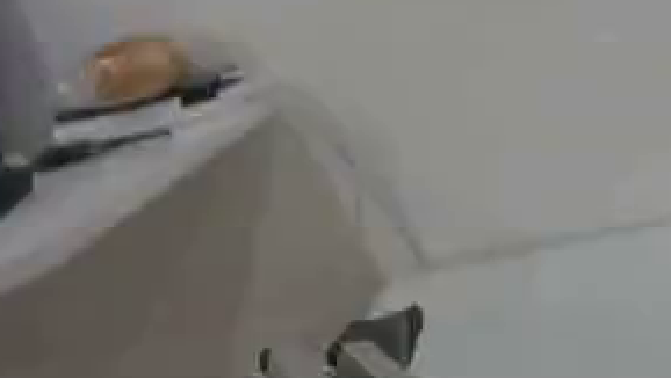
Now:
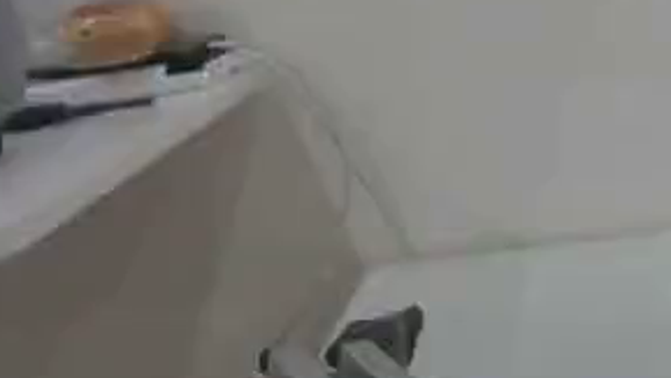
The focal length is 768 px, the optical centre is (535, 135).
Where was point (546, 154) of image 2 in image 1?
[550, 156]
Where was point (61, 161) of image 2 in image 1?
[86, 190]
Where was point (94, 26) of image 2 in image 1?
[112, 66]
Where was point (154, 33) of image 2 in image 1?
[169, 69]
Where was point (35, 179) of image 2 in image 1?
[62, 207]
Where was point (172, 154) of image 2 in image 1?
[195, 184]
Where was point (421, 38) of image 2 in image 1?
[420, 54]
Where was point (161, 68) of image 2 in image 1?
[177, 101]
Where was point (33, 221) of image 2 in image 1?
[60, 243]
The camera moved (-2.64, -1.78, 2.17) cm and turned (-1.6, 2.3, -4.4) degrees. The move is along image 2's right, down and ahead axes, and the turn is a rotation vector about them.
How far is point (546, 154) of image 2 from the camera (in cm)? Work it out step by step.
Same point in image 1: (550, 156)
Lens distortion: small
Without the rotation = (550, 156) rotated by (1.6, -2.3, 4.4) degrees = (518, 134)
Disparity in x = 518 - 546 = -28 px
Pixels from centre = 518 - 535 = -17 px
Depth = (focal length * move right - pixels from centre * move ahead) / disparity = (768 * (-2.64) - (-17) * 2.17) / (-28) = (-2027.52 - (-36.89)) / (-28) = -1990.63 / (-28) = 71.1 cm
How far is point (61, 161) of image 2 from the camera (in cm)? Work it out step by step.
Same point in image 1: (86, 190)
Lens distortion: small
Without the rotation = (86, 190) rotated by (1.6, -2.3, 4.4) degrees = (42, 133)
Disparity in y = 133 - 161 = -28 px
Pixels from centre = 133 - 135 = -2 px
Depth = (focal length * move down - pixels from centre * move ahead) / disparity = (768 * (-1.78) - (-2) * 2.17) / (-28) = (-1367.04 - (-4.34)) / (-28) = -1362.7 / (-28) = 48.7 cm
